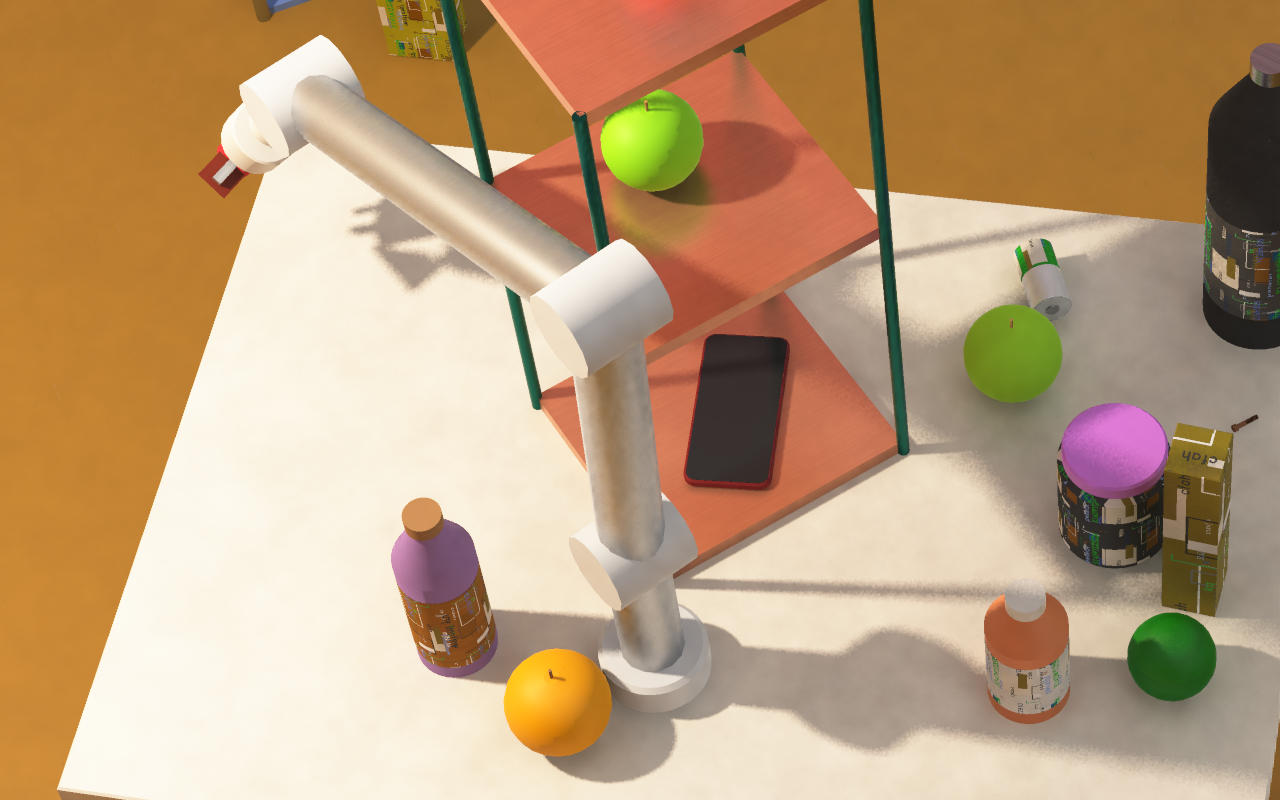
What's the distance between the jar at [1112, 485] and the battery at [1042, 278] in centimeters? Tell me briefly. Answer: As the crow flies, the jar at [1112, 485] to the battery at [1042, 278] is 27 cm.
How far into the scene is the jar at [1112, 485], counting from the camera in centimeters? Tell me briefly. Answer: The estimated depth of the jar at [1112, 485] from the camera is 279 cm.
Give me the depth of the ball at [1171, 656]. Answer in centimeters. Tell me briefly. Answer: The camera sees the ball at [1171, 656] at a depth of 276 cm.
